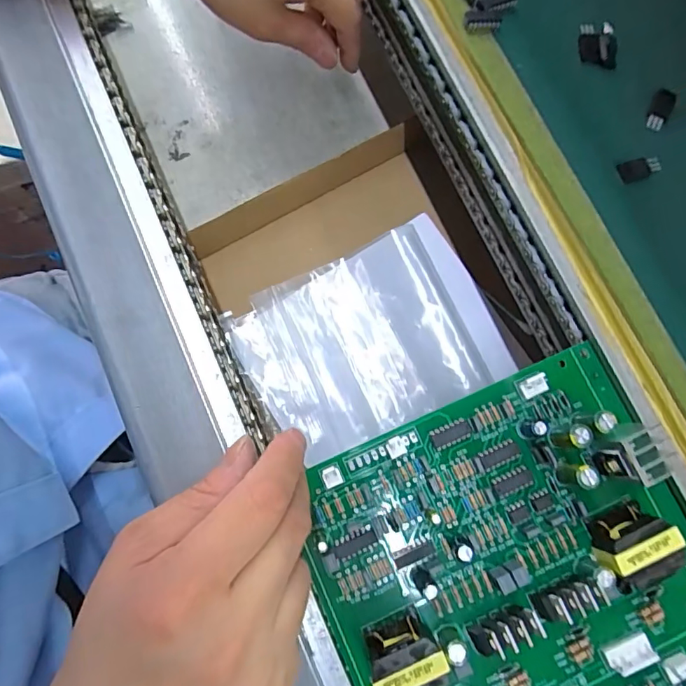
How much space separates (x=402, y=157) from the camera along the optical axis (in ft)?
1.18

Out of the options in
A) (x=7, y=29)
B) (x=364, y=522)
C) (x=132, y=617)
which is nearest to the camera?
(x=132, y=617)

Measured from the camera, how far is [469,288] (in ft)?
1.16

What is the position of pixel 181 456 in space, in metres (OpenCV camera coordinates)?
(-0.069, 0.049, 0.212)

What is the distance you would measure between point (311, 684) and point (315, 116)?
35.5cm

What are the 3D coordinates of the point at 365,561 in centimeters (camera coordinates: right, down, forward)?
(1.0, 9.7, 21.7)

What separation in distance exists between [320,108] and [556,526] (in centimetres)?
32.4

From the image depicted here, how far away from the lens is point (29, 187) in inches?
21.64

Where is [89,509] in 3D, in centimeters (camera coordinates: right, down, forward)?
(-14.7, 9.7, 28.6)

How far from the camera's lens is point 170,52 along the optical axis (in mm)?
388

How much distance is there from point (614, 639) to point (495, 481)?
0.08 meters

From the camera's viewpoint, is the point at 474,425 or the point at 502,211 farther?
the point at 502,211

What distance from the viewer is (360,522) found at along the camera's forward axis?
21.9cm

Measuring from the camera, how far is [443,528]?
0.724ft

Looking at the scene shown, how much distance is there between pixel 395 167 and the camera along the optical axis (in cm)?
35.6

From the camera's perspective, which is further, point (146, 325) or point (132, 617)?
point (146, 325)

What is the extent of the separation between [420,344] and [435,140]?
0.13 m

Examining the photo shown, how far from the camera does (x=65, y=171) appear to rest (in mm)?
236

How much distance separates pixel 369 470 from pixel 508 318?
0.574 ft

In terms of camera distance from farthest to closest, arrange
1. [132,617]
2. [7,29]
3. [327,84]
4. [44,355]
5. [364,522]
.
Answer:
[327,84], [44,355], [7,29], [364,522], [132,617]

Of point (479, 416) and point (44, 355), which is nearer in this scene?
point (479, 416)

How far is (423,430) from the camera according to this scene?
0.751 feet

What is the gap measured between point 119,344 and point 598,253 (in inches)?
8.90
